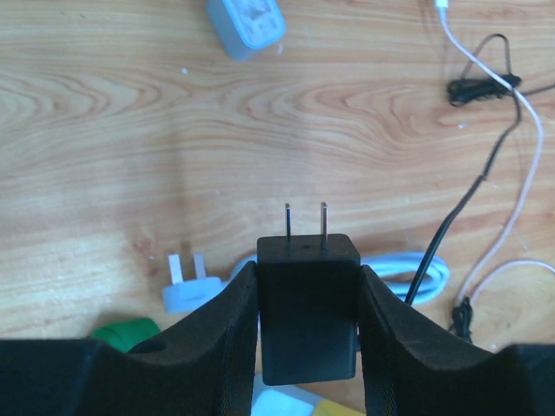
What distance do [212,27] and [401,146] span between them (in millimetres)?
161

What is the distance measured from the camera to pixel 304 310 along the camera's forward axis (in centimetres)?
13.3

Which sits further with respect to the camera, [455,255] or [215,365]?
[455,255]

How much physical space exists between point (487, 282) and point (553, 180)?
0.120 m

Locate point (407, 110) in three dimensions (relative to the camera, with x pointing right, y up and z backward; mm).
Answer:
(101, 76, -307)

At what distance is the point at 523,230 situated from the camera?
1.192 ft

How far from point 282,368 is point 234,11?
181 mm

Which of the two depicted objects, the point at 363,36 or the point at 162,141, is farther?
the point at 363,36

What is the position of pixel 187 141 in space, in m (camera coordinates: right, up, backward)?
(-0.057, 0.042, -0.264)

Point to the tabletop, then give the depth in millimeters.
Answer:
(49, 127), 241 millimeters

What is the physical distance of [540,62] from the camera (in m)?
0.339

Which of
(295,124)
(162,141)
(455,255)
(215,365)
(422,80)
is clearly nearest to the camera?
(215,365)

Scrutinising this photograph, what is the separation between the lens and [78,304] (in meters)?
0.259

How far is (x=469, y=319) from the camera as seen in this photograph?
13.46 inches

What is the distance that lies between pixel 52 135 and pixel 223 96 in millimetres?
101

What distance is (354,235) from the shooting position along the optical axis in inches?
12.21

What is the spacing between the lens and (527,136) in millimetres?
348

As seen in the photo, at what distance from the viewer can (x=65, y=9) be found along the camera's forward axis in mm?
234
